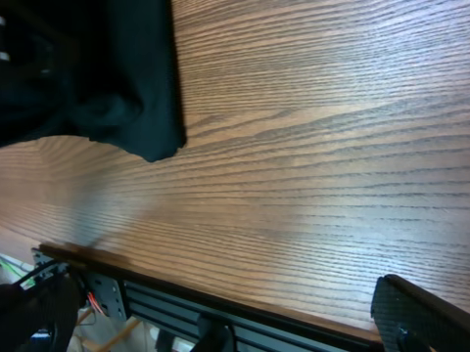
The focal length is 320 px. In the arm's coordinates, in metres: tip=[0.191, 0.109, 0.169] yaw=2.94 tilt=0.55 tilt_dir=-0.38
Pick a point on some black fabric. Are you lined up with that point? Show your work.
Black fabric: pixel (107, 102)
Spot straight below the gripper: (349, 154)
Offset right in the picture: about -0.232 m
Offset up in the picture: about 0.028 m
Picture right, in the arm's axes = (cos(yaw), sin(yaw)) = (cos(2.94), sin(2.94)) = (-0.980, 0.200)
Picture up, in the arm's axes = (-sin(yaw), cos(yaw)) = (-0.200, -0.980)
Move = offset right * picture right + offset up * picture up = -0.232 * (-0.980, 0.200) + 0.028 * (-0.200, -0.980) = (0.222, -0.074) m
Target = tip + move = (0.191, 0.109) + (0.222, -0.074) = (0.413, 0.035) m
Distance to move = sqrt(0.222^2 + (-0.074)^2) = 0.234 m
Lined up (within 0.02 m)? 0.234 >= 0.02, so no
